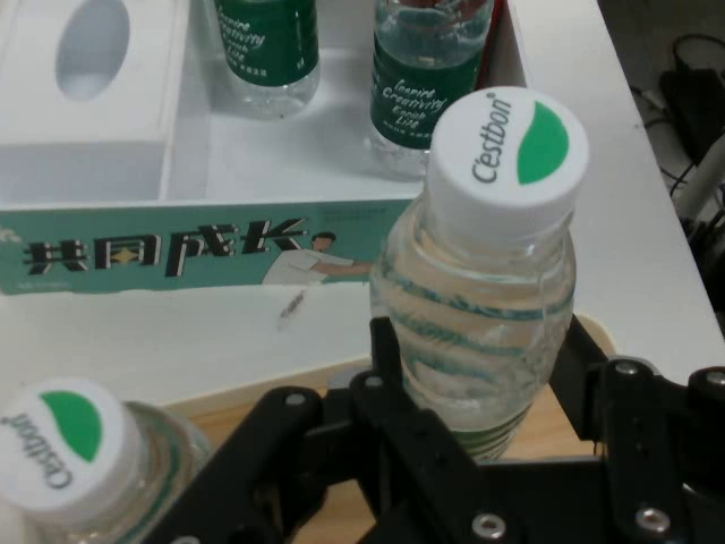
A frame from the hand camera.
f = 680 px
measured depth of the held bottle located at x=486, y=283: 15.2 centimetres.
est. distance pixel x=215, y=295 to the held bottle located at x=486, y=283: 27.0 centimetres.
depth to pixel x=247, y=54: 41.2 centimetres.
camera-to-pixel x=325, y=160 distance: 44.5 centimetres.
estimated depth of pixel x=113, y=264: 37.1 centimetres.
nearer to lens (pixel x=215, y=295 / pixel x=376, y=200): Pixel x=376, y=200.
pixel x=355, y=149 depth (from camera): 45.0 centimetres.
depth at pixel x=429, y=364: 17.7 centimetres.
